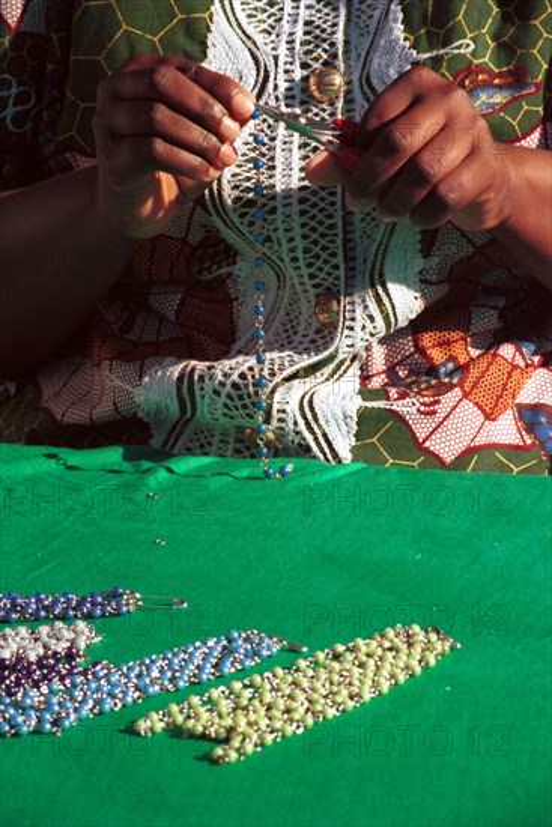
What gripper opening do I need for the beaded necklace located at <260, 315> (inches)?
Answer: ~0.2 inches.
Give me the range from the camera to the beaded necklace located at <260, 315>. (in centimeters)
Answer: ~106.7 centimeters.
